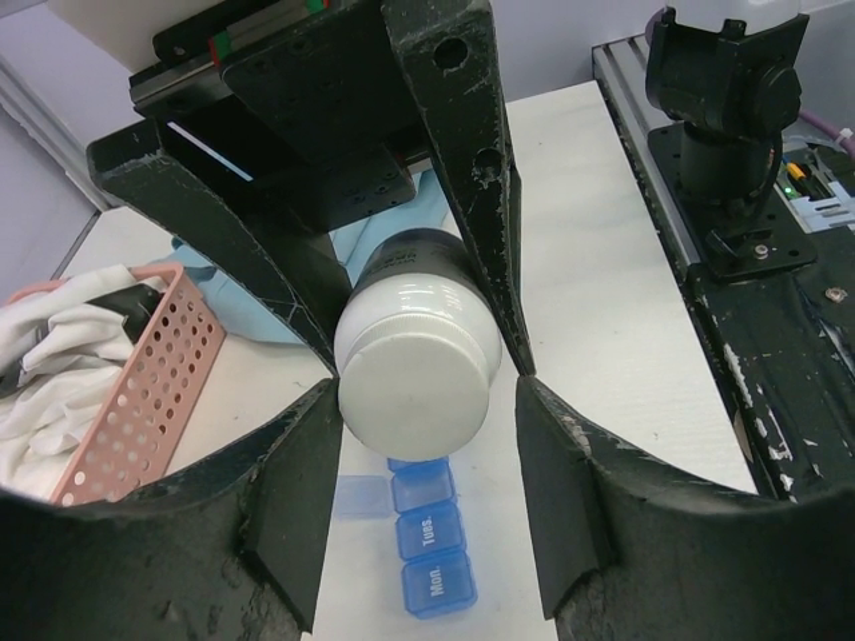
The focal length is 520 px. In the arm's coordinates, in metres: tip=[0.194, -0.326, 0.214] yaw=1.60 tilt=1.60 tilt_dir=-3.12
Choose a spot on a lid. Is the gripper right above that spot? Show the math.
Lid: pixel (414, 387)
Spot straight below the gripper: (427, 386)
Offset right in the picture ≈ 0.003 m
Offset up in the picture ≈ -0.011 m
Picture right, in the arm's axes = (cos(yaw), sin(yaw)) = (cos(1.60), sin(1.60)) = (-0.029, 1.000)
Picture up, in the arm's axes = (-sin(yaw), cos(yaw)) = (-1.000, -0.029)
Move = offset right × picture right + offset up × picture up = 0.003 × (-0.029, 1.000) + (-0.011) × (-1.000, -0.029) = (0.011, 0.003) m
New position = tip + move = (0.194, -0.326) + (0.011, 0.003) = (0.205, -0.323) m
Length of the move = √(0.011² + 0.003²) = 0.011 m
Lined up (within 0.02 m)? 0.011 < 0.02, so yes
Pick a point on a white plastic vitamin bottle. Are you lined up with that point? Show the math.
White plastic vitamin bottle: pixel (417, 334)
Spot straight below the gripper: (427, 386)
Offset right in the picture ≈ 0.007 m
Offset up in the picture ≈ -0.004 m
Picture right, in the arm's axes = (cos(yaw), sin(yaw)) = (cos(1.60), sin(1.60)) = (-0.029, 1.000)
Picture up, in the arm's axes = (-sin(yaw), cos(yaw)) = (-1.000, -0.029)
Move = offset right × picture right + offset up × picture up = 0.007 × (-0.029, 1.000) + (-0.004) × (-1.000, -0.029) = (0.004, 0.007) m
New position = tip + move = (0.194, -0.326) + (0.004, 0.007) = (0.198, -0.319) m
Length of the move = √(0.004² + 0.007²) = 0.008 m
Lined up (within 0.02 m)? 0.008 < 0.02, so yes
